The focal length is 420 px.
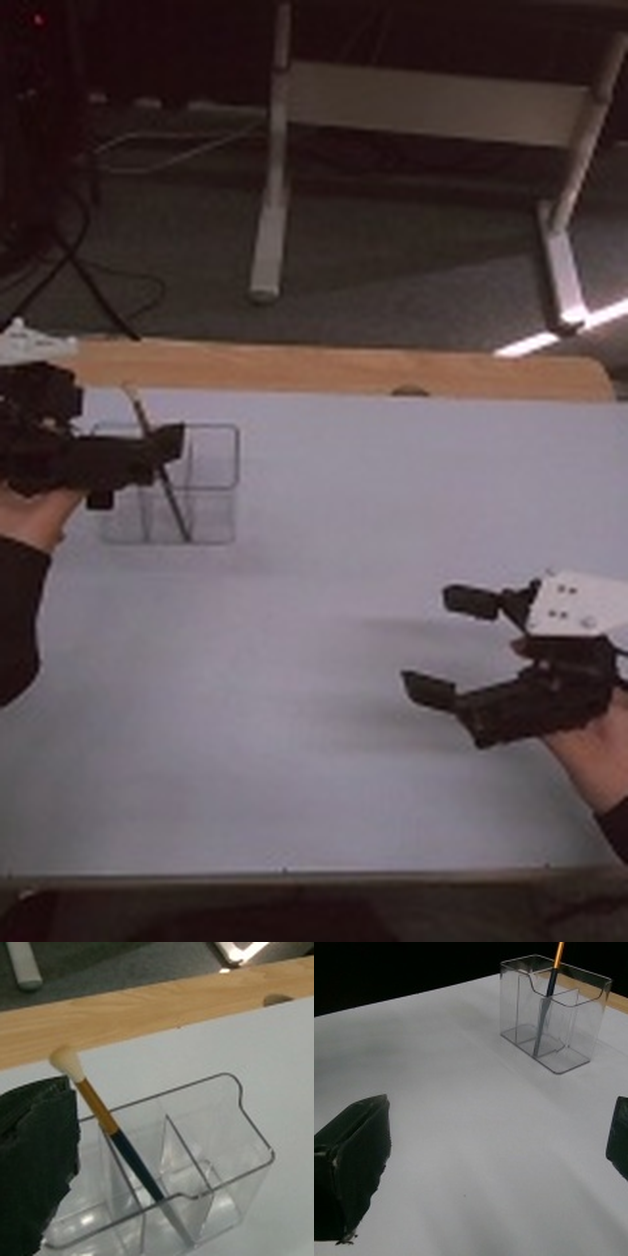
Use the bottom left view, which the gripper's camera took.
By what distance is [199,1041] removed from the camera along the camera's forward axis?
418 mm

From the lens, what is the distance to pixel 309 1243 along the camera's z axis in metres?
0.29

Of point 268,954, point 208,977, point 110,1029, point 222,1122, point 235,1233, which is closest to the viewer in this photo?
point 222,1122

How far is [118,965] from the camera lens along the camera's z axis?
60.19 inches

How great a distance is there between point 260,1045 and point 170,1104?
20.4 cm

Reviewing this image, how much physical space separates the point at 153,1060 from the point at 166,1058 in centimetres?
1.3

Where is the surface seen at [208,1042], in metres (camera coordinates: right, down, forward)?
(0.052, -0.056, 0.417)

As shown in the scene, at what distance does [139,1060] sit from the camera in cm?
39.9

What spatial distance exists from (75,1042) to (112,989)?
1060 millimetres

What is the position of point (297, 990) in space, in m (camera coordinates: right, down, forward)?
(0.182, -0.141, 0.517)

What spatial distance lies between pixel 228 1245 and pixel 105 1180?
97 millimetres

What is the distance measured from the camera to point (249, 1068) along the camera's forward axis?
0.40 m

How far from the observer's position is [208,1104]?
0.26 m

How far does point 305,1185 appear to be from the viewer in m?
0.32

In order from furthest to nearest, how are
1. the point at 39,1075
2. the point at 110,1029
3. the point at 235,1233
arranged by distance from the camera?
the point at 110,1029, the point at 39,1075, the point at 235,1233

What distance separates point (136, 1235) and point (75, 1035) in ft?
0.89

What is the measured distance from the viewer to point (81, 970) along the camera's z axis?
1500 millimetres

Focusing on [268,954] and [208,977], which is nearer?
[208,977]

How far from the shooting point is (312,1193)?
0.32m

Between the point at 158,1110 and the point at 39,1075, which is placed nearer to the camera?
the point at 158,1110

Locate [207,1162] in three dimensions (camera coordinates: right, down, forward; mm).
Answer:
(37, 46, 307)

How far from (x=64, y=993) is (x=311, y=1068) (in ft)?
3.80

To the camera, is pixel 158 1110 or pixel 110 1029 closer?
pixel 158 1110
